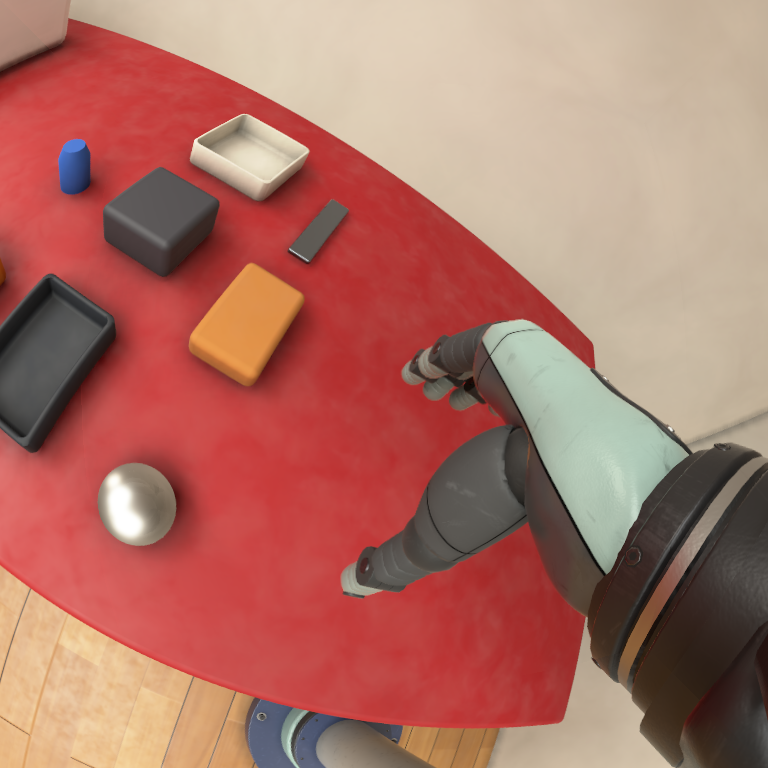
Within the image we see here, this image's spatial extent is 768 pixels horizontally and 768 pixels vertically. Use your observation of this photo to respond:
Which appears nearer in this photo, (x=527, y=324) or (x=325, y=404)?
(x=527, y=324)

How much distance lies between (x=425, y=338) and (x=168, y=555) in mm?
367

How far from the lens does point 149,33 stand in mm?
521

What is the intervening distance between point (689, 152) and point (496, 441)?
2.670 ft

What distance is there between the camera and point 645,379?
96.6 centimetres

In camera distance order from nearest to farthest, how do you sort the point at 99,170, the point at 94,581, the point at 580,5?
1. the point at 94,581
2. the point at 99,170
3. the point at 580,5

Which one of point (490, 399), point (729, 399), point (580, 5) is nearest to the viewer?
point (490, 399)

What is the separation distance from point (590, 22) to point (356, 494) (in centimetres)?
80.1

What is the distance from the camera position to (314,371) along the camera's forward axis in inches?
14.71

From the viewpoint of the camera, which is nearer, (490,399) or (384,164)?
(490,399)

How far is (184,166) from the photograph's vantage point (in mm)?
382

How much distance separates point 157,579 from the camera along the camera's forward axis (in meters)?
0.23

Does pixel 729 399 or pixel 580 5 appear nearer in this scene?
pixel 580 5

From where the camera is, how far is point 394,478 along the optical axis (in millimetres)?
373

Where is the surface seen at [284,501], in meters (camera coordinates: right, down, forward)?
(-0.084, 0.099, 0.309)

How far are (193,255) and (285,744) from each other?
111.2cm

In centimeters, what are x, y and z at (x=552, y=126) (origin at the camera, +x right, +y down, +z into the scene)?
(31.5, -48.2, 56.1)

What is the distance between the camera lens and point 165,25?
507 mm

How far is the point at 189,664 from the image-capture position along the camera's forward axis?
0.21m

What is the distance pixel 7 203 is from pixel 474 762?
191.0 cm

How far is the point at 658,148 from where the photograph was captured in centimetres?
50.3

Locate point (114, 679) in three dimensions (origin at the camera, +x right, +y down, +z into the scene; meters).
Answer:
(-0.675, 0.740, 0.592)

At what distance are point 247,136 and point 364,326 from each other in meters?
0.34
